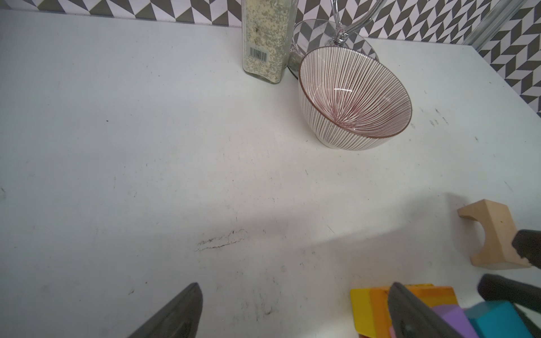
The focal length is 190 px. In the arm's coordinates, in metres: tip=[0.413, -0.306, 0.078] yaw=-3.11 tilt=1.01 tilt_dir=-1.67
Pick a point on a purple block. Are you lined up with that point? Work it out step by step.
Purple block: pixel (449, 312)
Spot straight below the gripper: (274, 297)
Gap right in the picture ≈ 0.079 m
Gap up in the picture ≈ -0.008 m
Picture right, in the arm's axes = (cos(yaw), sin(yaw)) = (cos(-3.11), sin(-3.11)) = (-1.000, -0.032)
Picture up, in the arm's axes = (-sin(yaw), cos(yaw)) = (0.032, -1.000)
Move = gap right · picture right + gap up · picture up = 0.079 · (-1.000, -0.032) + (-0.008) · (0.032, -1.000) = (-0.079, 0.005) m
New position = tip + move = (0.413, -0.306) + (-0.079, 0.005) = (0.334, -0.301) m
Length of the move = √((-0.079)² + 0.005²) = 0.079 m
Lined up (within 0.02 m)? 0.079 ≥ 0.02, so no
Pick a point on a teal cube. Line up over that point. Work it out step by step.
Teal cube: pixel (494, 319)
Spot straight below the gripper: (274, 297)
Gap right in the picture ≈ 0.106 m
Gap up in the picture ≈ -0.012 m
Picture right, in the arm's axes = (cos(yaw), sin(yaw)) = (cos(-3.11), sin(-3.11)) = (-1.000, -0.032)
Picture up, in the arm's axes = (-sin(yaw), cos(yaw)) = (0.032, -1.000)
Move = gap right · picture right + gap up · picture up = 0.106 · (-1.000, -0.032) + (-0.012) · (0.032, -1.000) = (-0.106, 0.009) m
New position = tip + move = (0.413, -0.306) + (-0.106, 0.009) = (0.307, -0.297) m
Length of the move = √((-0.106)² + 0.009²) = 0.106 m
Lined up to begin with (within 0.02 m)? 0.106 ≥ 0.02, so no
